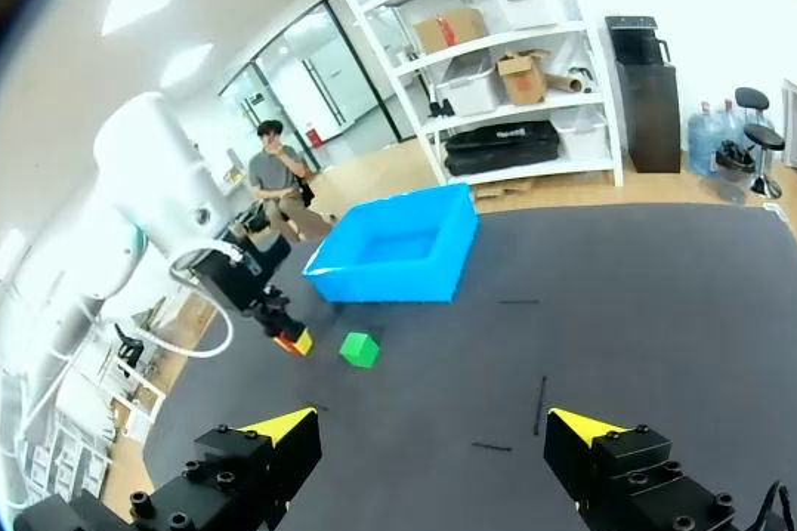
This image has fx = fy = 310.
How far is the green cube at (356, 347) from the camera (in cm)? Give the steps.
Physical size: about 4.7 cm
Opposite edges: (343, 341), (378, 358)
Size in pixels = sqrt((378 - 343)^2 + (358 - 341)^2) = 39 px
Depth = focal length * physical size / size in pixels = 310 * 4.7 / 39 = 37.4 cm
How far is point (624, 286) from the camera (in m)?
0.301
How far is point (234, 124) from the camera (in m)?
3.338
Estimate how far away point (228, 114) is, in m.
3.234
